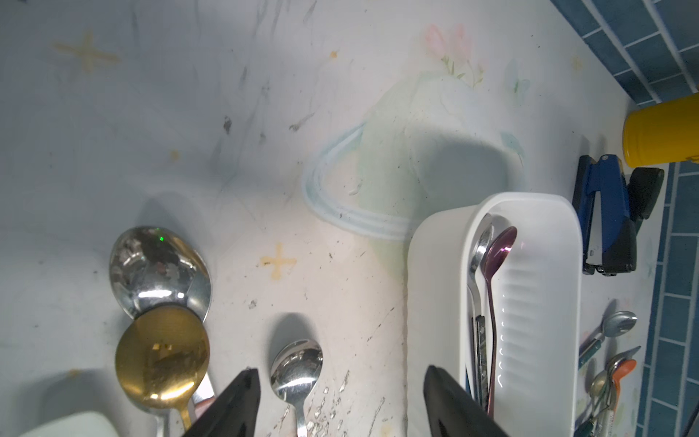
**The purple spoon near 498,251 closer than 30 cm to the fingertips? Reply YES or NO.**
YES

**Please find the distance between the silver spoon near 297,365 and the gripper's fingertips. Give it in cm. Number only.**
6.8

